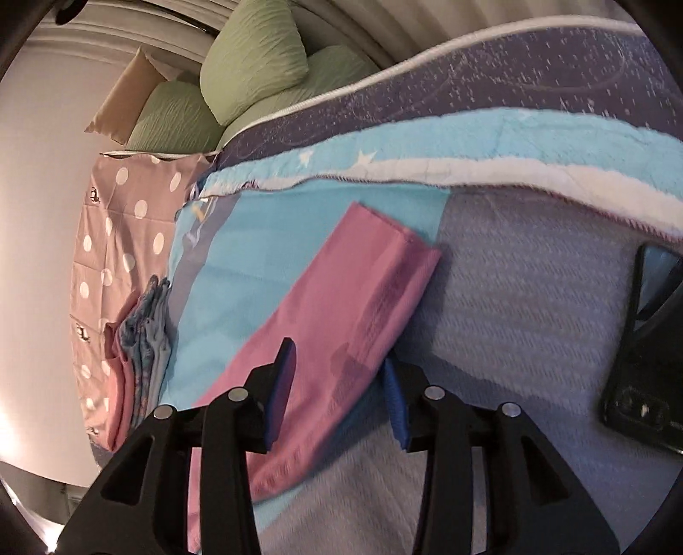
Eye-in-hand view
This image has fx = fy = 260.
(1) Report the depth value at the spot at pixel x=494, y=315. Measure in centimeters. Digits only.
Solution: 8.2
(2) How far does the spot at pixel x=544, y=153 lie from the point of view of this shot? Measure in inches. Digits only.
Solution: 3.1
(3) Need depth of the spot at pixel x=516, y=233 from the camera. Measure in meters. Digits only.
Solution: 0.084
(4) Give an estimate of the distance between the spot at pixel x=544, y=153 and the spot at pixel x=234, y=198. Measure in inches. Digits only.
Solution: 12.1
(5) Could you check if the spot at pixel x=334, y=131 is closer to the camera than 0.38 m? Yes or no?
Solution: yes
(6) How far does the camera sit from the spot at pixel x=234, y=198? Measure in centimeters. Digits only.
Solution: 29.2
